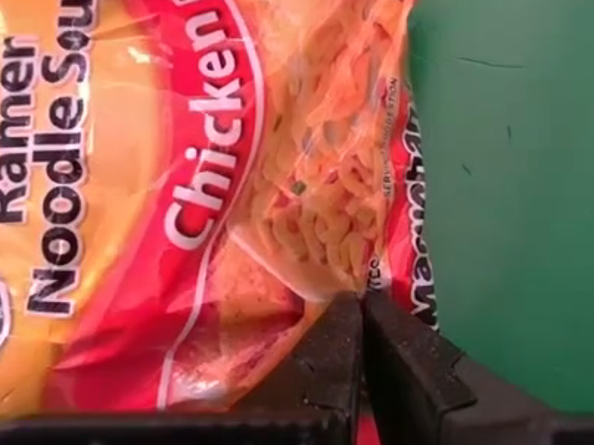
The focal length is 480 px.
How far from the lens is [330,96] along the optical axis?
0.361 feet

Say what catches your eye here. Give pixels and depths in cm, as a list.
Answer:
- packet (137, 181): 10.2 cm

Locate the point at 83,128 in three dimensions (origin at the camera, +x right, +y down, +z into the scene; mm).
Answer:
(-45, -20, 103)

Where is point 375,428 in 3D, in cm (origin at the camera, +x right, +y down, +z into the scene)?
(1.6, 4.2, 9.6)

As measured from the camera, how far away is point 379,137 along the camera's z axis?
11.0cm

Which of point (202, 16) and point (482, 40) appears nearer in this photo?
point (202, 16)

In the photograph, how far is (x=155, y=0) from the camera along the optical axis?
107 millimetres

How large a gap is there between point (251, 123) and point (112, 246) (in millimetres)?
39

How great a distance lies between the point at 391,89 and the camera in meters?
0.11

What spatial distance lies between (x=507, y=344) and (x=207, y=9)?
102mm

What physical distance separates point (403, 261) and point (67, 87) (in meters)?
0.08

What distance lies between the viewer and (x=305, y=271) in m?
0.11

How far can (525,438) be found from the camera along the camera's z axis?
0.125ft

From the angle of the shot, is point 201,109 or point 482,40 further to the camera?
point 482,40

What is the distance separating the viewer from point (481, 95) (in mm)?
129

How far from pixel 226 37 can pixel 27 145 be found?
0.157ft

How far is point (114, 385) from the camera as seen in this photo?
0.331 feet
